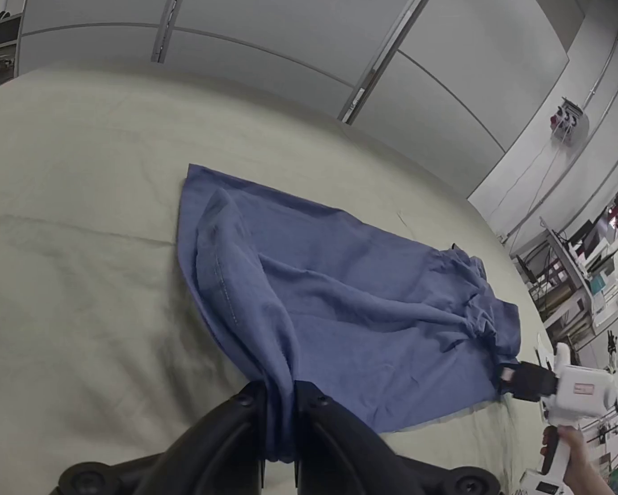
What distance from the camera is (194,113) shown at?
1.333 ft

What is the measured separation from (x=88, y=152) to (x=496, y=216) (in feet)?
9.210

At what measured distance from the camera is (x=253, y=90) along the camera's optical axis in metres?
0.703

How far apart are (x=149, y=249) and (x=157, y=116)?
0.991 feet

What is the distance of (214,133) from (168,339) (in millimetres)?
349

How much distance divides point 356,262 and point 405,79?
4.303ft

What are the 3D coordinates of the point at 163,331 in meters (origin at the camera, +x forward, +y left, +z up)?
(0.156, 0.105, -0.060)

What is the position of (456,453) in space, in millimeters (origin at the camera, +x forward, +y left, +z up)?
(198, -182, -228)

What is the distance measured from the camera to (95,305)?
13.9 centimetres

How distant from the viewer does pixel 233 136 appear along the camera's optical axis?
0.402 m

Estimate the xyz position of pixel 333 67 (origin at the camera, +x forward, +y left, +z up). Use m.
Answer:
(1.072, -0.143, 0.896)

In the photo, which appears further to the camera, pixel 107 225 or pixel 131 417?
pixel 107 225

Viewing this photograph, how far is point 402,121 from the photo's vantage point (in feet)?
4.285

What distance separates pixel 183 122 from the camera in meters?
0.364

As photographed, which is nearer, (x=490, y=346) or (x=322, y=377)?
(x=322, y=377)

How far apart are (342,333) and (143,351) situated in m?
0.171

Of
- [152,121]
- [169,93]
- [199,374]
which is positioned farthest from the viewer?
[169,93]

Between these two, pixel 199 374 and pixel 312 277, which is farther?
pixel 312 277

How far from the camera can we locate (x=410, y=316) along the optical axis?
0.857 ft

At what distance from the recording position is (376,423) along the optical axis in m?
0.174

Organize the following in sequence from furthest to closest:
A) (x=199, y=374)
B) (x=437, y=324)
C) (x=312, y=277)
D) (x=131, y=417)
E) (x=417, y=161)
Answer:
(x=417, y=161)
(x=437, y=324)
(x=312, y=277)
(x=199, y=374)
(x=131, y=417)

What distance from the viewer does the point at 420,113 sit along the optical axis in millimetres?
1271

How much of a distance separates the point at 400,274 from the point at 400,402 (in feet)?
0.559
